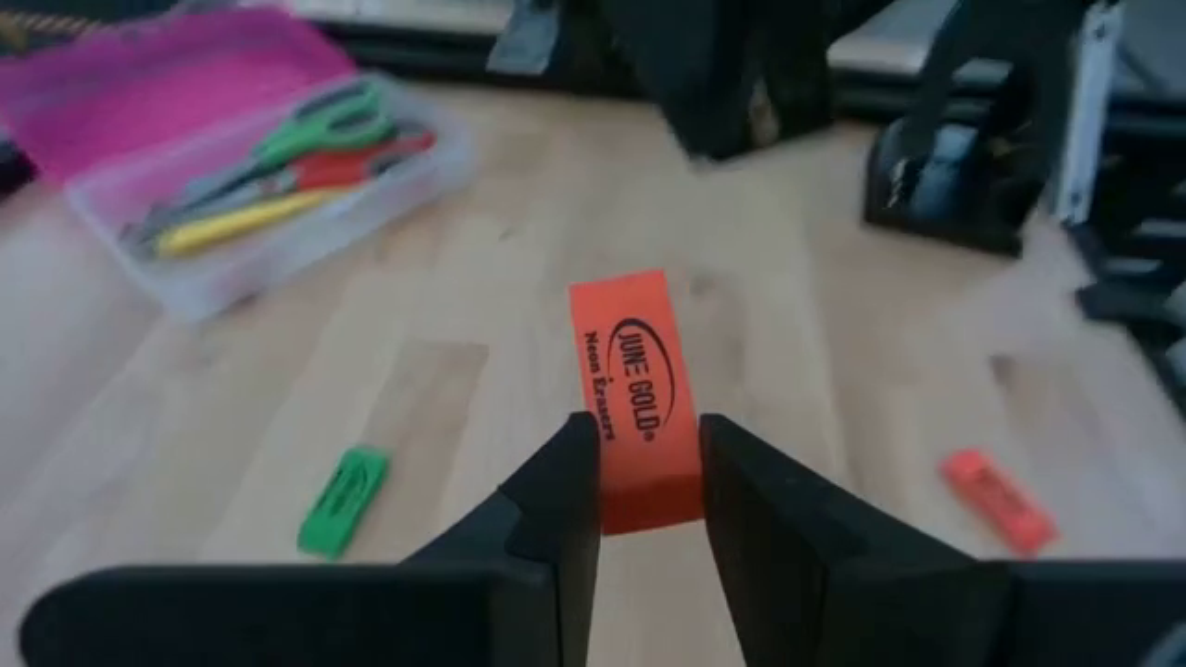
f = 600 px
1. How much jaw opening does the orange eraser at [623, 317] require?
0.019 m
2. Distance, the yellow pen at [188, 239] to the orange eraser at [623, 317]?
0.357 m
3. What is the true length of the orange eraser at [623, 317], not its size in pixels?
0.048 m
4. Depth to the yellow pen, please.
0.362 m
